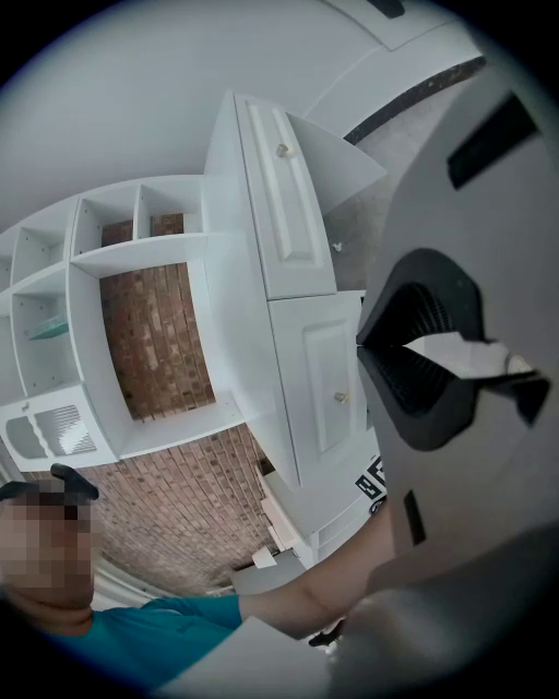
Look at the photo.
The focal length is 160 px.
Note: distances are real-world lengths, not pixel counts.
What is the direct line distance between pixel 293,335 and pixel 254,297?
Around 83 mm.

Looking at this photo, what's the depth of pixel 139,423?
I'd say 642 mm.

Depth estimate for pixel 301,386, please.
It's about 276 mm away.

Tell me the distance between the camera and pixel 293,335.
About 260 mm.

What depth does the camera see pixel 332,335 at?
The camera is 303 mm from pixel 332,335.

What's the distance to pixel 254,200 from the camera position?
Estimated at 213 mm.

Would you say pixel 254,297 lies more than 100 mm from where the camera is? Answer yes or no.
yes

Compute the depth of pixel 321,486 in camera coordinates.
The camera is 743 mm from pixel 321,486.

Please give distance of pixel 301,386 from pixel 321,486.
Estimated: 872 mm.

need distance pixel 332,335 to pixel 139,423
961 mm or so.

